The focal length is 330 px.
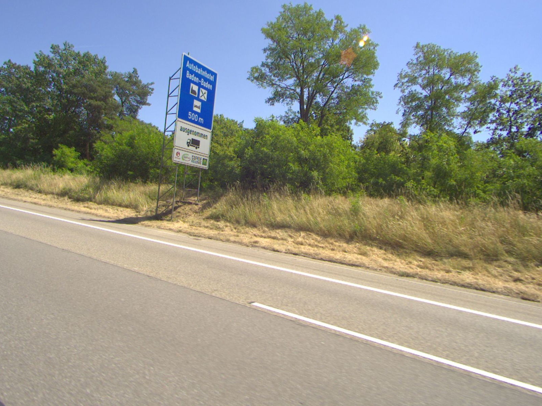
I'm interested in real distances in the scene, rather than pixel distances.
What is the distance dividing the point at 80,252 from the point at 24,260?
156 centimetres

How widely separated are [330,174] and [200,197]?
8637 mm

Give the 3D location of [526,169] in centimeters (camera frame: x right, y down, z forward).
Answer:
(1061, -132, 1437)

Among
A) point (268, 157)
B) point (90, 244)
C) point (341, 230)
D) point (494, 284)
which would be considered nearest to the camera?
point (90, 244)

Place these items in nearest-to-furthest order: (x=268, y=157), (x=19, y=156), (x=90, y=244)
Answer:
(x=90, y=244) < (x=268, y=157) < (x=19, y=156)

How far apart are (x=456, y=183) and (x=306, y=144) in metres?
8.11

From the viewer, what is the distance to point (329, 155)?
18.9 m

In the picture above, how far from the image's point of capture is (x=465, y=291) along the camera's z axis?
10.1 metres

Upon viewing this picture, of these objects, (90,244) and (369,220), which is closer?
(90,244)

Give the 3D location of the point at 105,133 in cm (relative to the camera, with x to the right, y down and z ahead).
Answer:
(-2143, -865, 4276)

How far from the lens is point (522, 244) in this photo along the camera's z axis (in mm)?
12057

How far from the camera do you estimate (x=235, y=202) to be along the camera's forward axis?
732 inches

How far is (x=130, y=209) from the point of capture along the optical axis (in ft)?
71.7

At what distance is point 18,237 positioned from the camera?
29.9 feet

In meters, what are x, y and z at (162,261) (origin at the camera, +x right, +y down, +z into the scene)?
(-2.75, 1.42, 8.29)

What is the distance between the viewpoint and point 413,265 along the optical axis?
12312 millimetres

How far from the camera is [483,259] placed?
1203 cm

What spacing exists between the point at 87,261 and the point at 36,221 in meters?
8.83

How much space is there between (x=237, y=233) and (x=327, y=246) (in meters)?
4.69

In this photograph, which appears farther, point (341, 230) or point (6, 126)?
point (6, 126)

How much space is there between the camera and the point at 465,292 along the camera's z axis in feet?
32.7

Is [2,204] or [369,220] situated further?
[2,204]

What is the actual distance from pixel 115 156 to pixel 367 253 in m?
23.5
